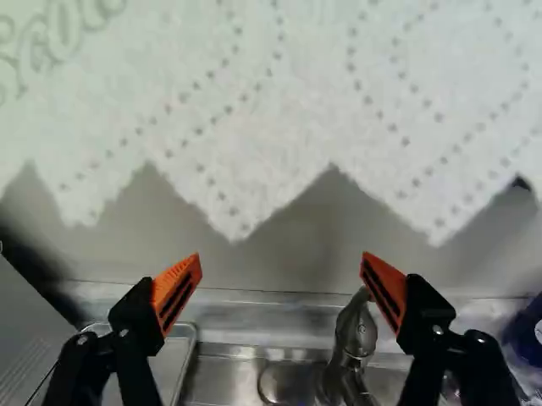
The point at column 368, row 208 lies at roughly 27.1 cm from the camera.
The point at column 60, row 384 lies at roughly 7.9 cm from the camera.
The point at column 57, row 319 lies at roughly 33.7 cm from the camera.
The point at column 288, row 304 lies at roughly 36.2 cm from the camera.
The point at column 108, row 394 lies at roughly 33.4 cm from the camera.
